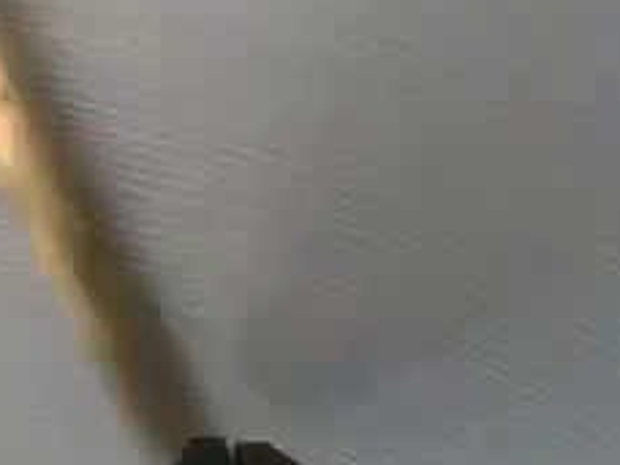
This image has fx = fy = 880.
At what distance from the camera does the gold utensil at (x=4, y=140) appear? Around 120 mm.
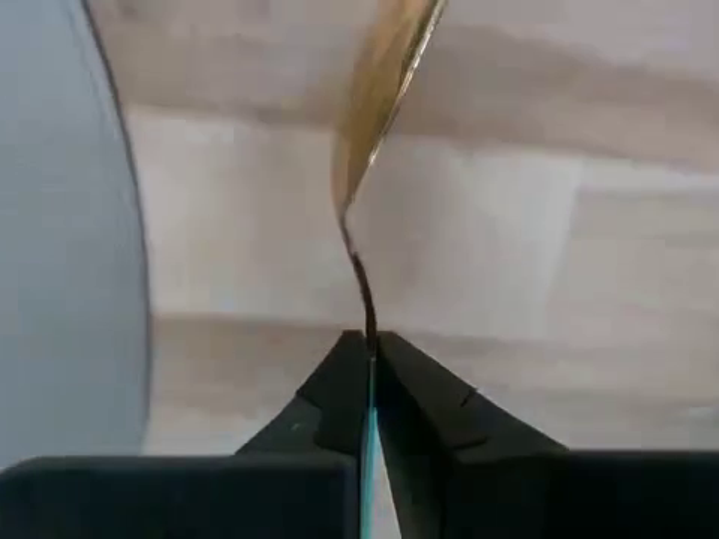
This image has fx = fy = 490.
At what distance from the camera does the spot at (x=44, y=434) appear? Around 127 mm.
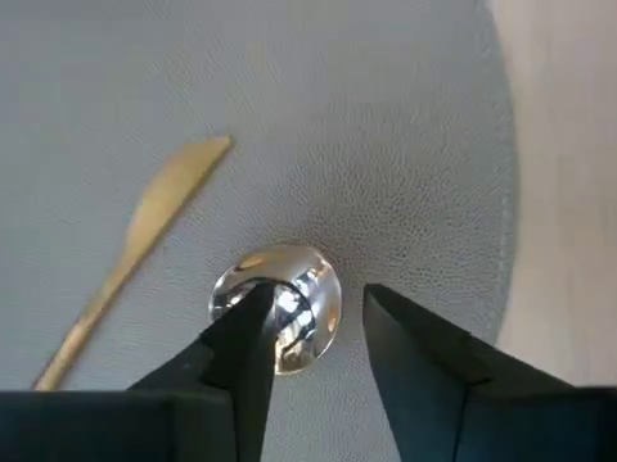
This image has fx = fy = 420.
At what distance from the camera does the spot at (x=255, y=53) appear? Around 158 mm.
